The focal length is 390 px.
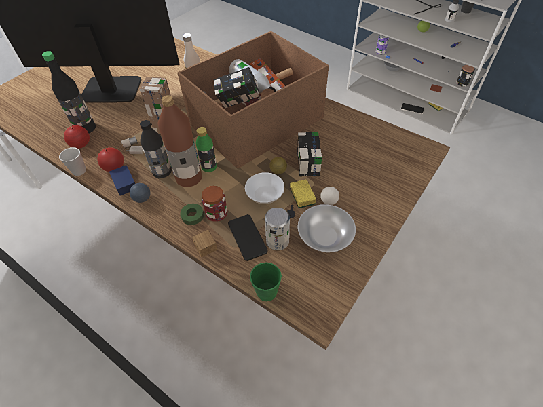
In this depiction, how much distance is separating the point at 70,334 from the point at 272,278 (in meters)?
1.338

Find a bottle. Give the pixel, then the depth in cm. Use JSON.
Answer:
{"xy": [68, 95], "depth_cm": 130.3}

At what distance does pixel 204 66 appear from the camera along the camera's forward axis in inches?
52.33

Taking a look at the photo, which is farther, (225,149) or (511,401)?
(511,401)

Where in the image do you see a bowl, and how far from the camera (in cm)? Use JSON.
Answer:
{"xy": [326, 228], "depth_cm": 114.3}

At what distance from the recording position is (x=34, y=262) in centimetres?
209.6

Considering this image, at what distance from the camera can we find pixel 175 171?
1.215 m

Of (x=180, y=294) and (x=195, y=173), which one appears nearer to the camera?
(x=195, y=173)

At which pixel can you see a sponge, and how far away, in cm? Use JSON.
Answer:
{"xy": [303, 193], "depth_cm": 119.6}

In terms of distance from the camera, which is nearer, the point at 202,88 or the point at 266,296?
the point at 266,296

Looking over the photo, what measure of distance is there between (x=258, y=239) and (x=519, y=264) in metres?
1.620

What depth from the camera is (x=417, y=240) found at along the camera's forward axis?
2.130 m

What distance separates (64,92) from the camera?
128.9cm

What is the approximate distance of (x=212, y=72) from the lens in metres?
1.366

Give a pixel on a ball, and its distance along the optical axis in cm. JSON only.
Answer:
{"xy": [140, 192], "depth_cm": 118.0}

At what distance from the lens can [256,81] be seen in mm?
1293

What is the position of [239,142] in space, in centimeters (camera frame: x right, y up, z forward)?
(-10.1, 19.3, 122.6)

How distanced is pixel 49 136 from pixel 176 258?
2.981 ft

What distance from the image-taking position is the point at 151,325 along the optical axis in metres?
1.865

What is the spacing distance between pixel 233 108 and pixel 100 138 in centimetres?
50.1

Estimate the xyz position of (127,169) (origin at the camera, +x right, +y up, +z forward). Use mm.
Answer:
(-469, 112, 1272)
